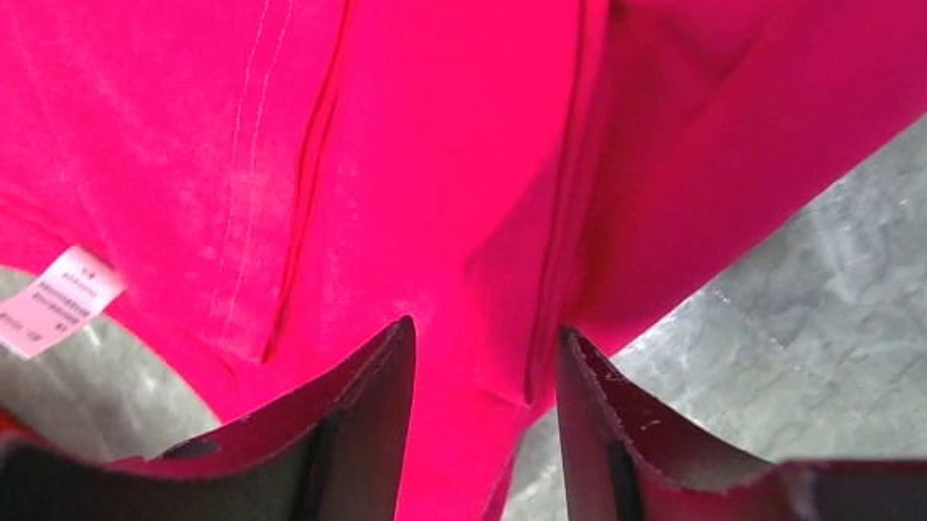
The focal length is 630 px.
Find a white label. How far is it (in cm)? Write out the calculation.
Location: (56, 298)
Edge pixels: (36, 280), (77, 332)
Apparent span = sqrt((77 - 36)^2 + (332 - 280)^2) = 66 px
Physical span ≈ 2.3 cm
Distance from the camera = focal length * physical span / apparent span = 630 * 2.3 / 66 = 22.0 cm
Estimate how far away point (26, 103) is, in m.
0.19
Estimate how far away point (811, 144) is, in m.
0.13
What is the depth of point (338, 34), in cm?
15.2
